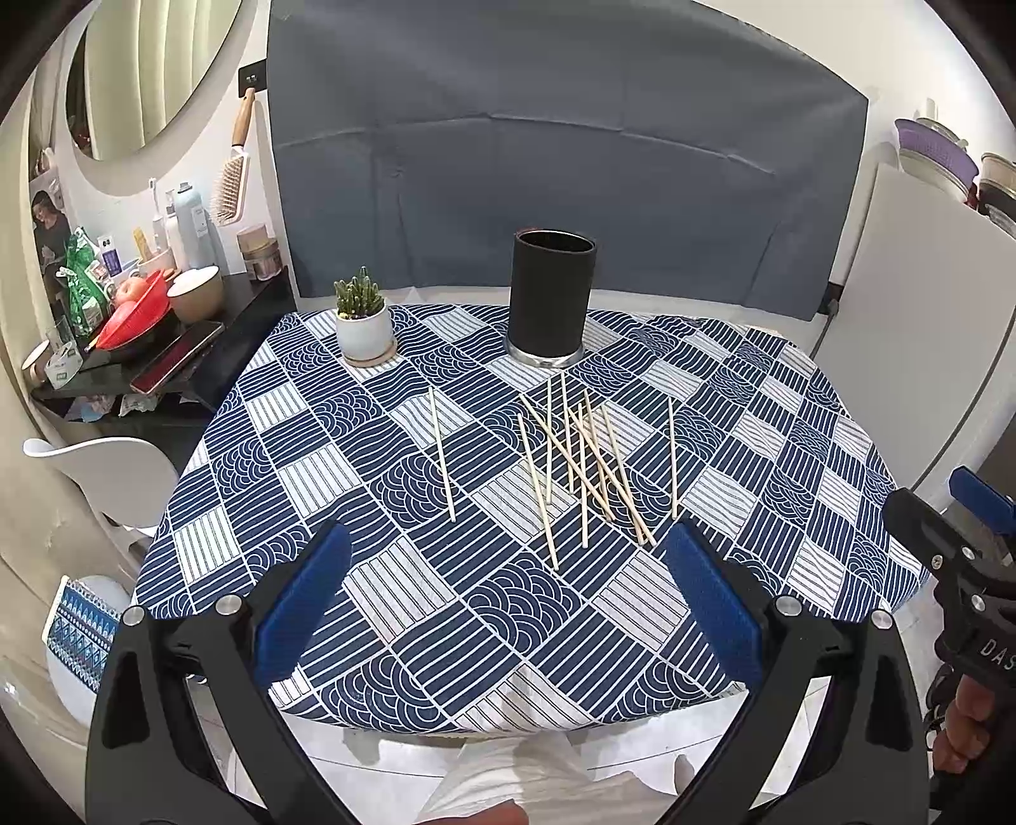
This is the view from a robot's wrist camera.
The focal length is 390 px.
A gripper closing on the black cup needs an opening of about 100 millimetres.
